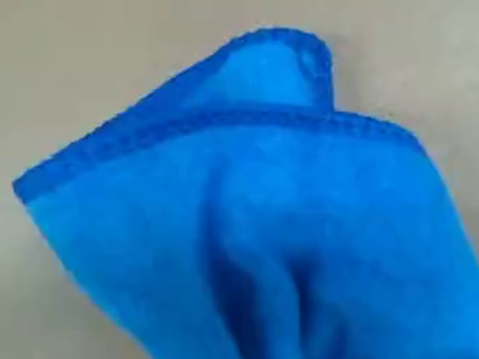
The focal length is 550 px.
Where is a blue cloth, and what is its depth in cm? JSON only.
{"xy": [269, 233], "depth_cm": 13.7}
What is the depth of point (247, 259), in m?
0.134
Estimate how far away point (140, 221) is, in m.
0.132
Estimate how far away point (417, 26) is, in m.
0.159
